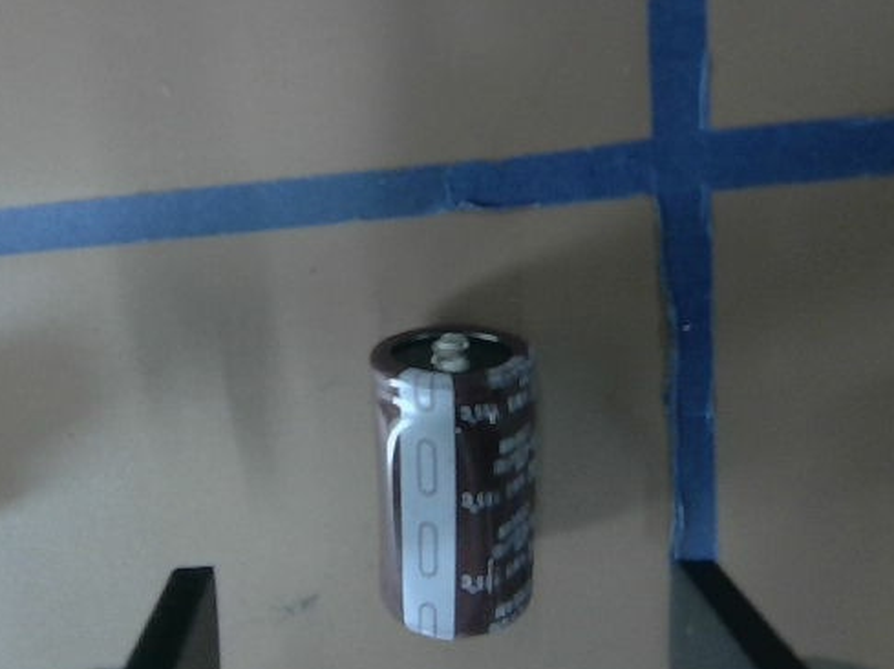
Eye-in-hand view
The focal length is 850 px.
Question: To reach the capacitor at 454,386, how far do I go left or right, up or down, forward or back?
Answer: 0.1 centimetres to the right, 4.3 centimetres up and 1.5 centimetres back to get there.

